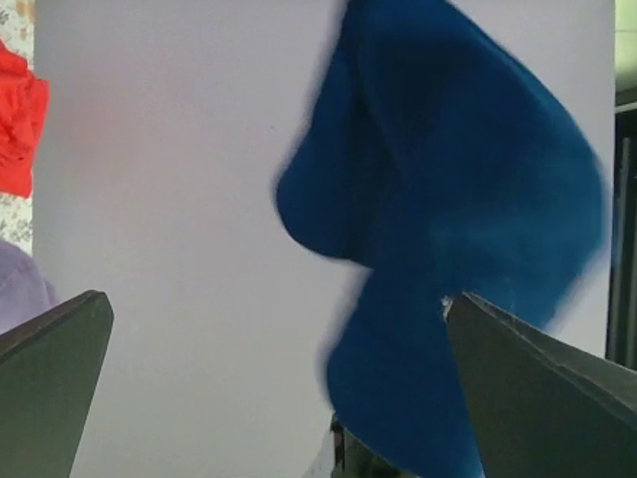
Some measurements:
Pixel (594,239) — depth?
approximately 193 mm
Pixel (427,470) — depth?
approximately 216 mm
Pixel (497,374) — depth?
approximately 117 mm
